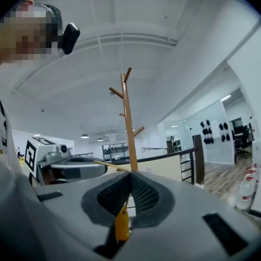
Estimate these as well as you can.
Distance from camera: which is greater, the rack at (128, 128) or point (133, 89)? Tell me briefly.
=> Depth comparison of the rack at (128, 128) and point (133, 89): the farther is point (133, 89).
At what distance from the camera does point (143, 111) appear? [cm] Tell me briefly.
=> Looking through the camera, point (143, 111) is about 485 centimeters away.
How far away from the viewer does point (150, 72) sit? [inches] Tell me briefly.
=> Along the camera's viewing axis, point (150, 72) is 89 inches out.
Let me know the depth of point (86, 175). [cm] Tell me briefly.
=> In camera coordinates, point (86, 175) has a depth of 11 centimeters.
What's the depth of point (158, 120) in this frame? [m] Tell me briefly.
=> The distance between the lens and point (158, 120) is 3.18 meters.
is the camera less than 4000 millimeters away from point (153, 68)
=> yes
